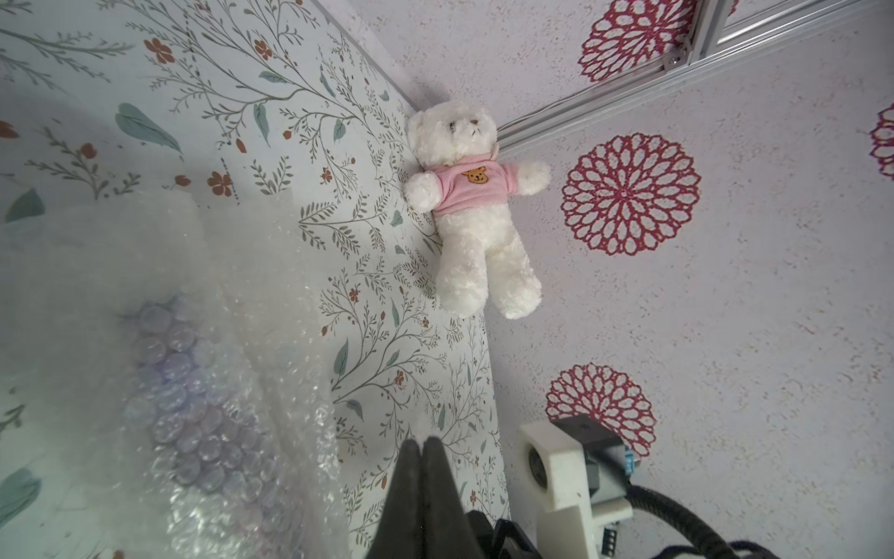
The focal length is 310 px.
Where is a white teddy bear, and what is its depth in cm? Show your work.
Position in the image: (463, 187)
Edges: (467, 316), (481, 109)
Size in pixels = √((481 − 467)² + (316 − 109)²) = 207 px
Actual size ≈ 28.3 cm
Depth = focal length × actual size / size in pixels = 310 × 28.3 / 207 = 42.4 cm
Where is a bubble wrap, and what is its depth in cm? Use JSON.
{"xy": [159, 359], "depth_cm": 13.9}
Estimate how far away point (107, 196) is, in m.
0.161
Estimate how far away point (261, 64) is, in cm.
26.0
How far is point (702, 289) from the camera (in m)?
0.505
